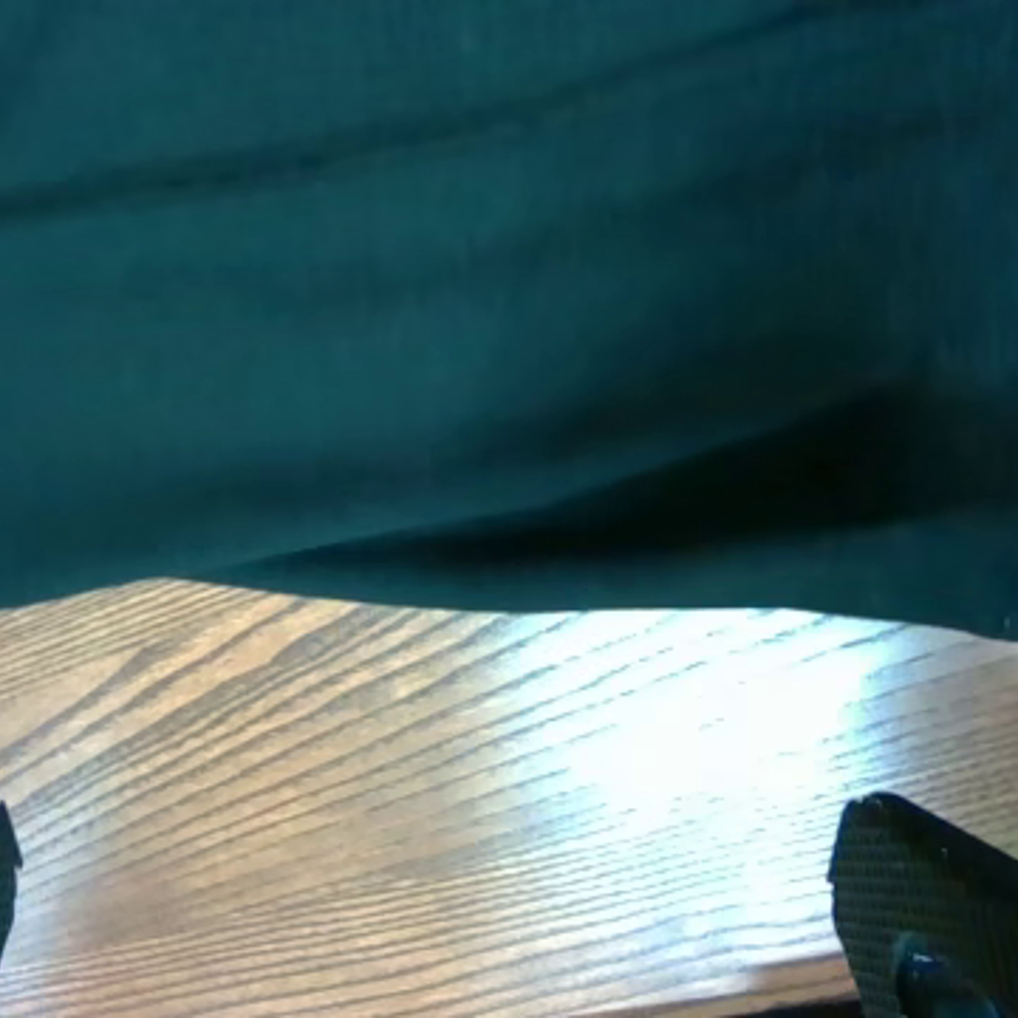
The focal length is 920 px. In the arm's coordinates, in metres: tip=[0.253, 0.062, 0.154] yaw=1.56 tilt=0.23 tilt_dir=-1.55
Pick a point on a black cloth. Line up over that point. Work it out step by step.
Black cloth: pixel (451, 301)
Spot straight below the gripper: (566, 381)
Error right in the image ≈ -0.031 m
Error up in the image ≈ 0.019 m
Image right, in the arm's axes = (cos(yaw), sin(yaw)) = (cos(1.56), sin(1.56)) = (0.011, 1.000)
Image up, in the arm's axes = (-sin(yaw), cos(yaw)) = (-1.000, 0.011)
Move = error right × image right + error up × image up = -0.031 × (0.011, 1.000) + 0.019 × (-1.000, 0.011) = (-0.019, -0.031) m
Goal = tip + move = (0.253, 0.062) + (-0.019, -0.031) = (0.234, 0.031) m
Distance to move = √((-0.019)² + (-0.031)²) = 0.036 m
Lined up to begin with (within 0.02 m)? 0.036 ≥ 0.02, so no
